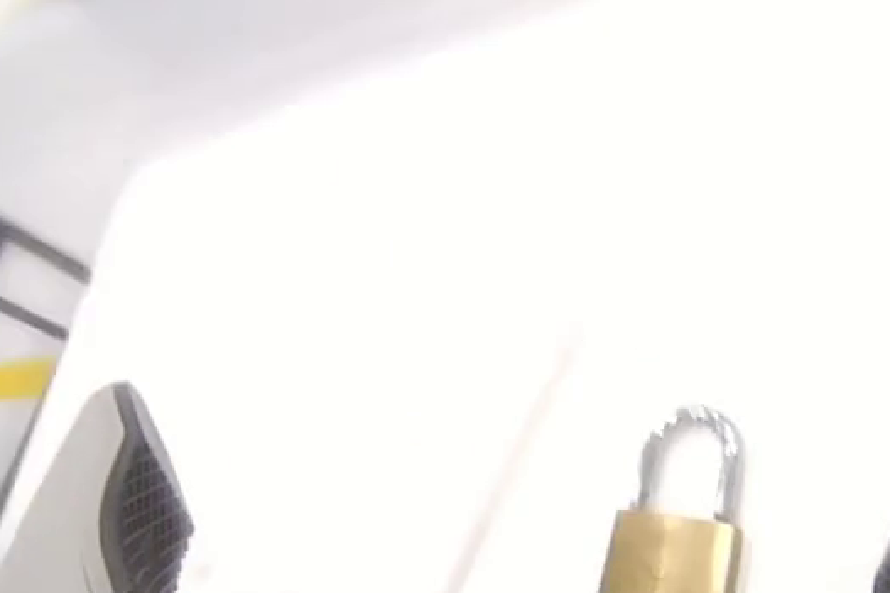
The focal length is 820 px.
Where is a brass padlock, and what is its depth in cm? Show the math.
Pixel: (669, 563)
Opposite edges: (613, 531), (738, 556)
Span in the image = √((738 - 613)² + (556 - 531)²) = 127 px
True span ≈ 4.3 cm
Distance = focal length × true span / span in the image = 820 × 4.3 / 127 = 27.8 cm
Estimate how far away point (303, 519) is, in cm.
36.5
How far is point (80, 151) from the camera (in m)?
2.220
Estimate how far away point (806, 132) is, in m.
0.332
